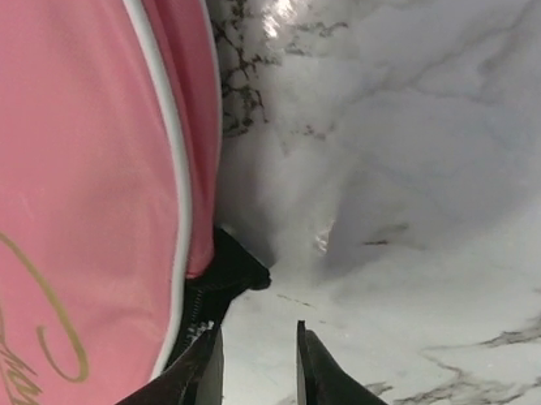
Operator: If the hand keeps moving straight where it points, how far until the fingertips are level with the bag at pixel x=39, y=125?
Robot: 2.1 centimetres
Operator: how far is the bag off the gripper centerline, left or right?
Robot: left by 4.9 centimetres
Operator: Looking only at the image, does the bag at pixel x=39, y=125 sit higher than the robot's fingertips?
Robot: yes
